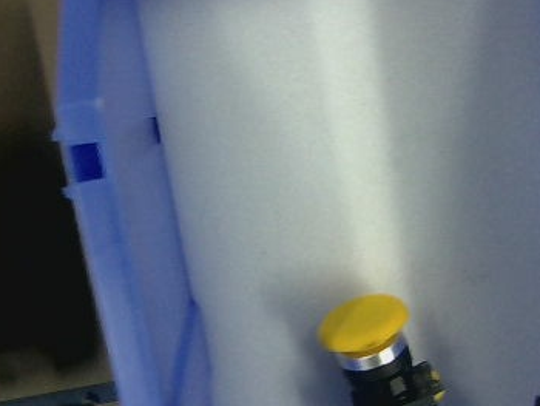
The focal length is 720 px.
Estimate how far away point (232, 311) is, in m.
0.312
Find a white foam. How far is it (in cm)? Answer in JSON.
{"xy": [366, 121], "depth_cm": 30.4}
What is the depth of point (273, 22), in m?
0.298
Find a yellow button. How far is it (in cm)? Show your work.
Pixel: (363, 324)
Opposite edges: (324, 345), (404, 305)
Apparent size = √((404 − 324)² + (345 − 305)²) = 89 px
True size ≈ 3.6 cm
Distance from the camera = focal length × true size ÷ apparent size = 720 × 3.6 ÷ 89 = 29.1 cm
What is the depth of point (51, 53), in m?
0.329
